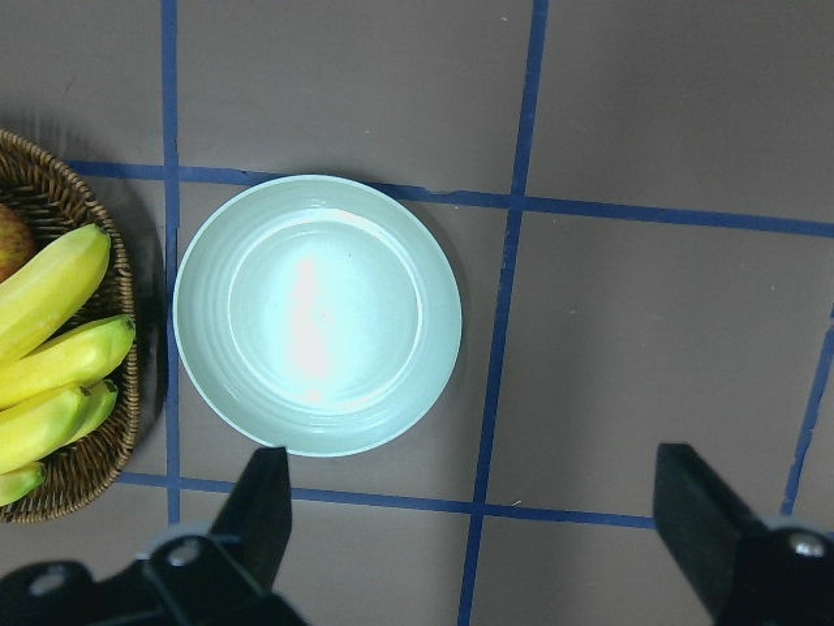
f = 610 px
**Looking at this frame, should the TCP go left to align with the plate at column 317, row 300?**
Yes

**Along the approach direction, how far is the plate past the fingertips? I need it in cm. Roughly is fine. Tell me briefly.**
About 27 cm along the axis.

